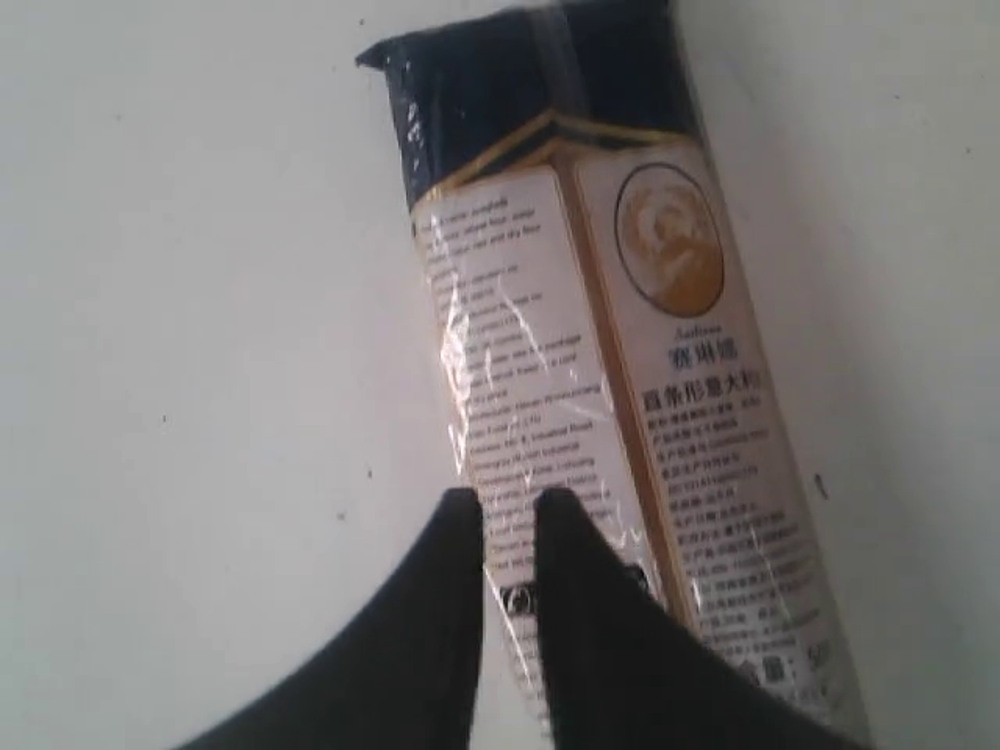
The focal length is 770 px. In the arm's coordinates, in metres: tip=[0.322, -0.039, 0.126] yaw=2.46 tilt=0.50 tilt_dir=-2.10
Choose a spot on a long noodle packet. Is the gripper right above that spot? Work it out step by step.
Long noodle packet: pixel (602, 355)
Spot straight below the gripper: (532, 504)
Error right in the image ≈ 0.019 m
Error up in the image ≈ 0.040 m
Image right, in the arm's axes = (cos(yaw), sin(yaw)) = (cos(2.46), sin(2.46)) = (-0.777, 0.630)
Image up, in the arm's axes = (-sin(yaw), cos(yaw)) = (-0.630, -0.777)
Move = error right × image right + error up × image up = 0.019 × (-0.777, 0.630) + 0.040 × (-0.630, -0.777) = (-0.040, -0.019) m
Goal = tip + move = (0.322, -0.039) + (-0.040, -0.019) = (0.282, -0.058) m
Distance to move = √((-0.040)² + (-0.019)²) = 0.044 m
Lined up (within 0.02 m)? 0.044 ≥ 0.02, so no
